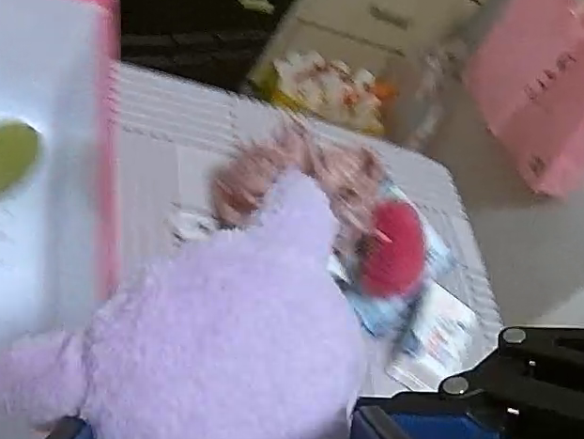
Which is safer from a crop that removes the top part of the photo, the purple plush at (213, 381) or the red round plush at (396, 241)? the purple plush
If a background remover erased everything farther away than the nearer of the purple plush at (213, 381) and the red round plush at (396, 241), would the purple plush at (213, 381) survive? yes
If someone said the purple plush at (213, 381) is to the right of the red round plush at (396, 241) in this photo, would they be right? no
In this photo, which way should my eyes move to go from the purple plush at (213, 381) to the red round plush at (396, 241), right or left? right
